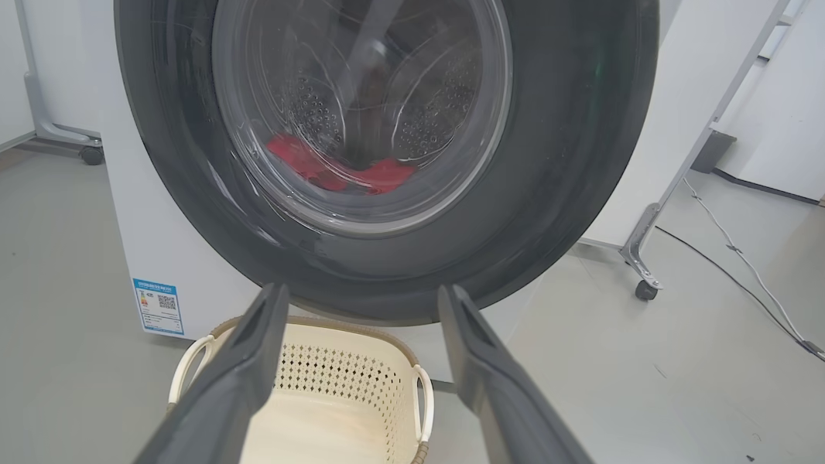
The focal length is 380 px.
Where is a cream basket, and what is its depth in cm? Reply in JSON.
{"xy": [337, 434], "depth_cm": 46.7}
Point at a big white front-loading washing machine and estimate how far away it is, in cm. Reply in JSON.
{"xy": [374, 113], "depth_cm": 39.5}
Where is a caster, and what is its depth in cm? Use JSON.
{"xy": [646, 292], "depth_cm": 95.1}
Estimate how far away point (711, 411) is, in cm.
69.3
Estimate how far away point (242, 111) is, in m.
0.362
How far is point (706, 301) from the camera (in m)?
1.039
